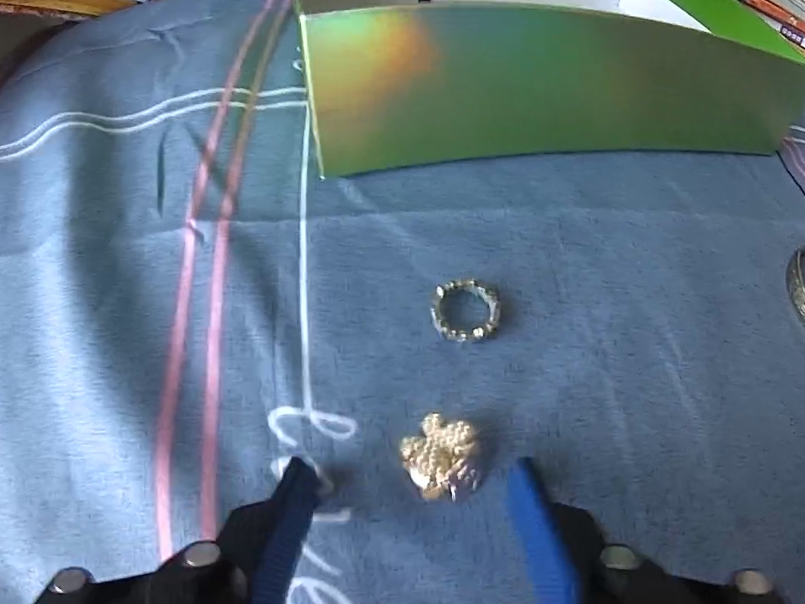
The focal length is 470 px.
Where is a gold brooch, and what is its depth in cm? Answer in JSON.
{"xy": [438, 461], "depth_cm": 12.5}
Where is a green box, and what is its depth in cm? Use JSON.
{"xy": [455, 36], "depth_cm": 12.9}
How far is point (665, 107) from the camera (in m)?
0.171
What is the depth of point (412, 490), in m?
0.126
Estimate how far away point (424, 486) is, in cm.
12.5
